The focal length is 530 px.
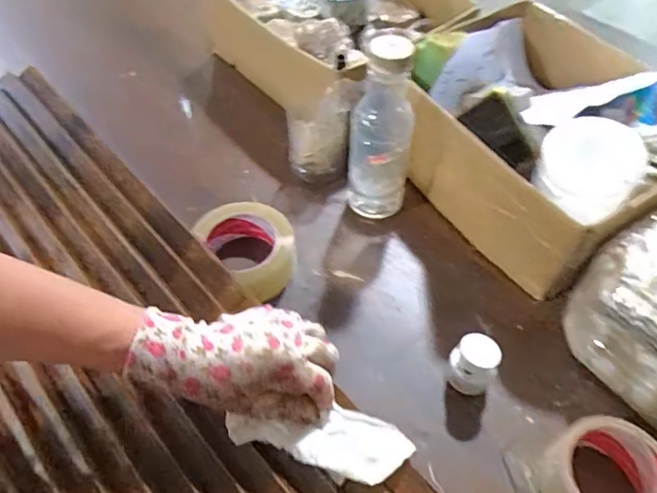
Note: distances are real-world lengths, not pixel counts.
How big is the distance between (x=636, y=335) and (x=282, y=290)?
1.081ft

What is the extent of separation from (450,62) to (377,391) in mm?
378

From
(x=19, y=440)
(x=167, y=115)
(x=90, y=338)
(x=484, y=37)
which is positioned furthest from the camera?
(x=167, y=115)

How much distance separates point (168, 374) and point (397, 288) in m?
0.279

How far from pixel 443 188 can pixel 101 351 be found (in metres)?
0.417

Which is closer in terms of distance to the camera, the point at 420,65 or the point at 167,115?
the point at 420,65

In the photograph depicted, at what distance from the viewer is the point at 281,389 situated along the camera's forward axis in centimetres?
38.1

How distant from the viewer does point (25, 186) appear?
567 millimetres

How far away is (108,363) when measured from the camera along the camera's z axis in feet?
1.233

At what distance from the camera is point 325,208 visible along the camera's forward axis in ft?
2.094

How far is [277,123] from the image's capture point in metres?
0.722

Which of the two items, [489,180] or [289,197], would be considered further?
[289,197]

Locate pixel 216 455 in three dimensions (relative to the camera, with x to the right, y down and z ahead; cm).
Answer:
(-8.4, 15.7, 39.5)

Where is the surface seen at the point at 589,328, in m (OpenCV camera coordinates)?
(0.233, 0.073, 0.469)

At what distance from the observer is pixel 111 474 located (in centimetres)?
39.2

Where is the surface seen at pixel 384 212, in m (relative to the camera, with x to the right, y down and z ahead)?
(0.067, -0.041, 0.624)

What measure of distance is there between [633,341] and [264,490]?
0.322 metres

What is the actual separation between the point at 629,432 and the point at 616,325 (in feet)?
0.282

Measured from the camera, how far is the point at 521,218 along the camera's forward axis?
538 millimetres

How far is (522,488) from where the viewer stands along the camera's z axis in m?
0.446

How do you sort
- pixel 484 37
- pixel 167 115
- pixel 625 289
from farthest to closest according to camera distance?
pixel 167 115 > pixel 484 37 > pixel 625 289

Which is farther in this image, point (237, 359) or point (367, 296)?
point (367, 296)

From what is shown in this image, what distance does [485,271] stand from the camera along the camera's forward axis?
0.591m
